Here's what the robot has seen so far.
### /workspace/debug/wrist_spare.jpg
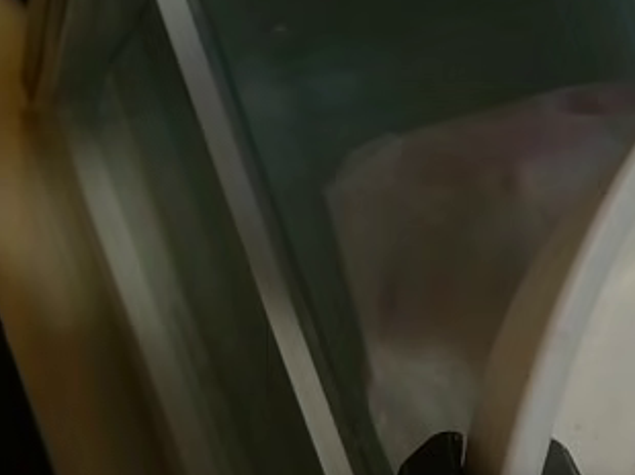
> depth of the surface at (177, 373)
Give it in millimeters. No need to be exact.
461 mm
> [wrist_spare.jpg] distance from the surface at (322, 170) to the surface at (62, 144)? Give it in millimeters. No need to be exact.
223 mm
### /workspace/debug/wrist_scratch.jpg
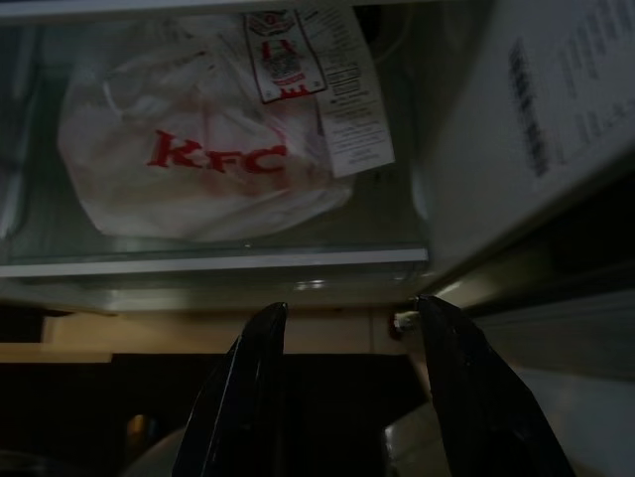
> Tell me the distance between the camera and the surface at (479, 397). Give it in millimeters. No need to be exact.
72 mm
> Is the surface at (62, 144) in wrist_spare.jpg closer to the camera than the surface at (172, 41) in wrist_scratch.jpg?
nope
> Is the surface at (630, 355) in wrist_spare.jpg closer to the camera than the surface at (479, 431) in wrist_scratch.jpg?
nope
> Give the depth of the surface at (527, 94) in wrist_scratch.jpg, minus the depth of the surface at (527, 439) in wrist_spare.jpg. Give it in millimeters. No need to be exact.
99 mm
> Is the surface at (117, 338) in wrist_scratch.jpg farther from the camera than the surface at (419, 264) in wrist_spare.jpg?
yep
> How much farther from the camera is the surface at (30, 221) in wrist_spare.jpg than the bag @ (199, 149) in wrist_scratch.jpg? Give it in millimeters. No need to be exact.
276 mm
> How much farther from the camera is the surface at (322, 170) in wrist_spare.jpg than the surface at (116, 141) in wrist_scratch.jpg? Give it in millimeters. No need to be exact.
47 mm
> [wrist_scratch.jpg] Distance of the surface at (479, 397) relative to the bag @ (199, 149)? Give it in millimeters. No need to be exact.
255 mm
